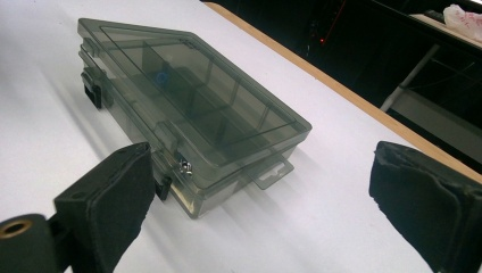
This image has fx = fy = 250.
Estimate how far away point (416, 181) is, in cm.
7.2
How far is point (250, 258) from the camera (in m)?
0.174
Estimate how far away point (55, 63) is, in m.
0.268
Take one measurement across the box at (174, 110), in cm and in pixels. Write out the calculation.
Real size ≈ 19.7 cm
Endpoints: (83, 39), (269, 185)
Size in the image = sqrt((269 - 83)^2 + (185 - 39)^2) = 236 px
